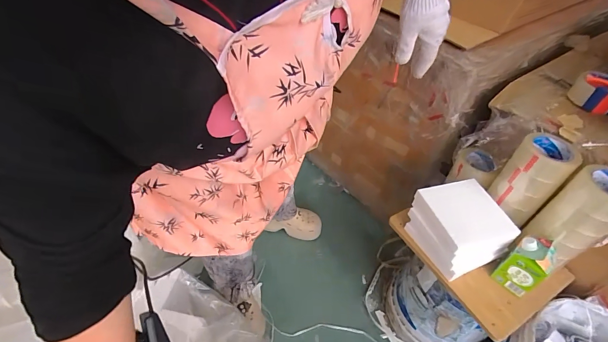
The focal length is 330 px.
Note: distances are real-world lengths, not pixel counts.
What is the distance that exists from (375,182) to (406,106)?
373 mm

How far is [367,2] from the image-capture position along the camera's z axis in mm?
301

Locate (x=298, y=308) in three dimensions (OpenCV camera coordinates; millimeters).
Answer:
(-20, 467, 1116)

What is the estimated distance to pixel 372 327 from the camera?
3.555ft

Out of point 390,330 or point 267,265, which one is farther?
point 267,265

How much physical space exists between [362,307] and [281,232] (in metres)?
0.415

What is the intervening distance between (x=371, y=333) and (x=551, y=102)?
33.12 inches

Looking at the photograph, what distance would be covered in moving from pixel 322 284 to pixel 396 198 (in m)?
0.423

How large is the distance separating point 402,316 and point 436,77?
0.716m

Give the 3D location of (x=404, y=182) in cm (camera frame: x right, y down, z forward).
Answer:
(36.1, 4.2, 118.0)

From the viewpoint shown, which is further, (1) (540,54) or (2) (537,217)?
(1) (540,54)

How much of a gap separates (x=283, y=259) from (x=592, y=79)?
3.418ft

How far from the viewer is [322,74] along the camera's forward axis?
300 millimetres

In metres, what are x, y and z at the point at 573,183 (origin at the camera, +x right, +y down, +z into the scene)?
(0.558, 0.027, 0.679)

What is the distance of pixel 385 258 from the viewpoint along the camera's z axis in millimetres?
1261

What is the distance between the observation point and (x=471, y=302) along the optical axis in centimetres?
74.5

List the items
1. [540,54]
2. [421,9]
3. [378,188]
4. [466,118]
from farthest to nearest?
[378,188]
[540,54]
[466,118]
[421,9]

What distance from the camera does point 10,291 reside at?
2.284 feet

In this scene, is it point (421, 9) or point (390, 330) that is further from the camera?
point (390, 330)

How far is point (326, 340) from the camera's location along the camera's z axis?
41.13 inches

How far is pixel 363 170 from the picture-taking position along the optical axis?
132.0cm

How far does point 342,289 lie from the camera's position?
1.187 metres

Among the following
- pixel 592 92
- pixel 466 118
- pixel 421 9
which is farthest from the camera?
pixel 466 118
